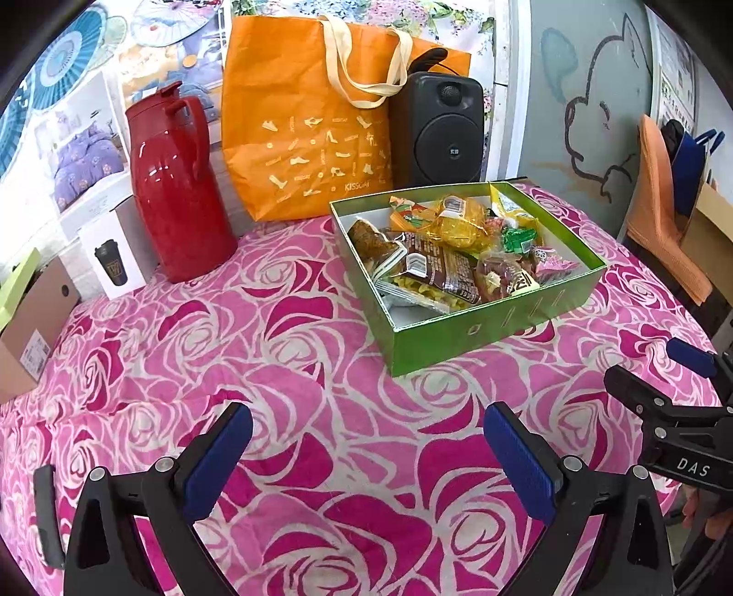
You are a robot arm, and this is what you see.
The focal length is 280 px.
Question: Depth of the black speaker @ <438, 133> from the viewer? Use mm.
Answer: about 317 millimetres

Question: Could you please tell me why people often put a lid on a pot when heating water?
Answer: A lid keeps the heat in, so the water boils faster.

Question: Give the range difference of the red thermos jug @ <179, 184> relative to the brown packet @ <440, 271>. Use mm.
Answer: about 46 millimetres

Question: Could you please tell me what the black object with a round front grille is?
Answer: A portable speaker

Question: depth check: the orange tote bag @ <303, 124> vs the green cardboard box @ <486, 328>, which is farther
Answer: the orange tote bag

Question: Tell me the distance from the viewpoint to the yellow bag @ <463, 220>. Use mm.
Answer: about 247 millimetres

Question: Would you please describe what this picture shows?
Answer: Black gripper arms with blue pads reach over a table with a pink rose-patterned cloth, holding a green box of snack packets, a red jug, an orange bag and a black speaker.

